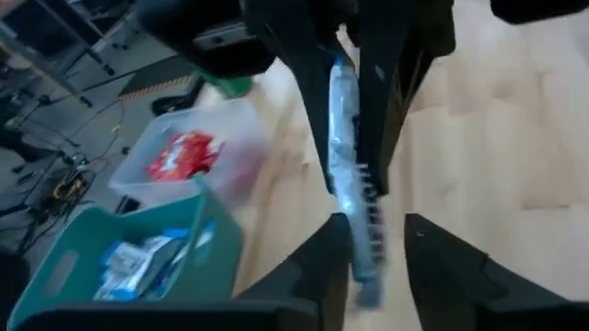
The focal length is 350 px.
What translation, sideways and vertical only, points the jaws at the teal bin @ (64, 284)? A rough figure will do.
=> left 313 millimetres and down 189 millimetres
From the tips of the fingers, how far forward along the approach axis is the teal bin @ (64, 284)? A rough figure will do.
=> 208 millimetres
